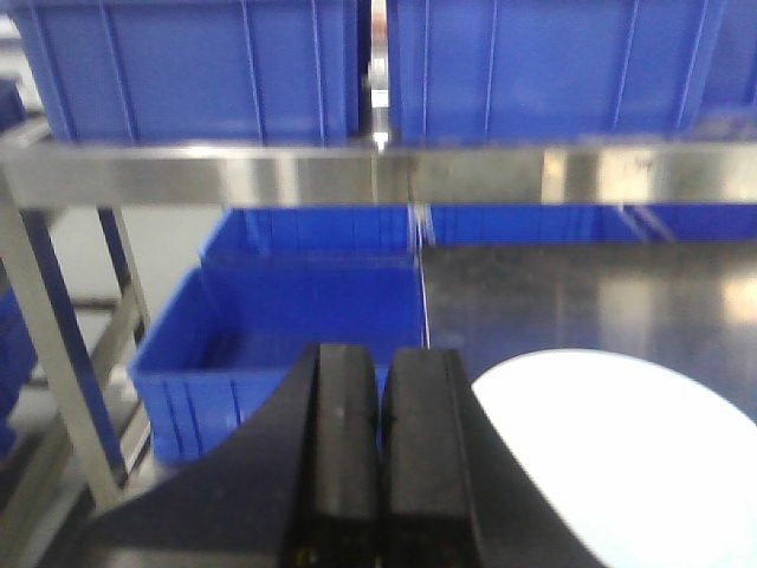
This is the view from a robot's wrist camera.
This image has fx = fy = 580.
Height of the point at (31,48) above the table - 7.8 inches.
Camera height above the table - 11.3 inches.
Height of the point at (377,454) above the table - 8.5 inches.
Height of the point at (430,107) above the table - 4.9 inches.
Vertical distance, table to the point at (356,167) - 3.4 inches.
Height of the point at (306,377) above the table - 8.6 inches.
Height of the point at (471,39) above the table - 7.5 inches.
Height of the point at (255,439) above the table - 8.9 inches.
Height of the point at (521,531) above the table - 9.0 inches.
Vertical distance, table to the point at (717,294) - 0.0 inches.
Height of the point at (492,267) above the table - 0.0 inches.
